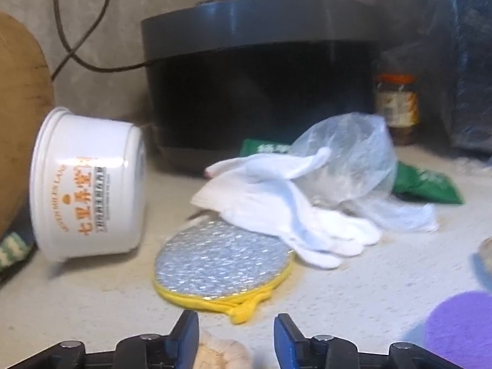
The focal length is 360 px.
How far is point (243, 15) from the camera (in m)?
0.34
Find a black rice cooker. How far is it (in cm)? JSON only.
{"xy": [253, 68], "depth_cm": 36.6}
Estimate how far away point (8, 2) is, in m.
0.35
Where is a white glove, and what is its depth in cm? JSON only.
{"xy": [253, 193], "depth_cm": 33.1}
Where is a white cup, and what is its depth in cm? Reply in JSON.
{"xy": [86, 191], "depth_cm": 25.4}
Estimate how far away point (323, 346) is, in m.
0.10
